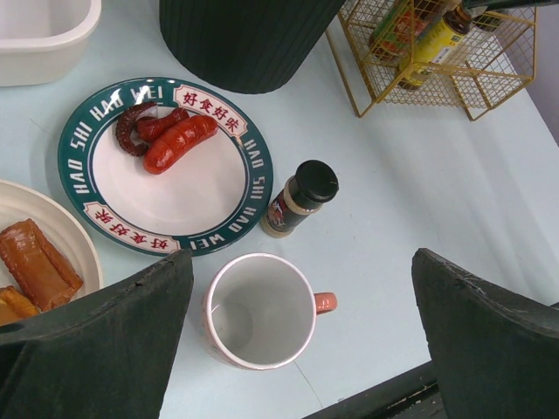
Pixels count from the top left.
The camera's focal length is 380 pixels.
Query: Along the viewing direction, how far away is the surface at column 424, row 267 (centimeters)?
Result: 13.0 centimeters.
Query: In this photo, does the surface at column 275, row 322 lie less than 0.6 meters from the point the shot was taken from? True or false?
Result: True.
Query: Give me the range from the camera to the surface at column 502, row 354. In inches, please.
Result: 3.1 inches.
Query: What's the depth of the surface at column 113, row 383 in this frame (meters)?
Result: 0.090 meters.
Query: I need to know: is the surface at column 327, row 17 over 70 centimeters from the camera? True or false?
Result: False.
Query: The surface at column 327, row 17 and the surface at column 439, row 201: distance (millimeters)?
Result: 296 millimeters.
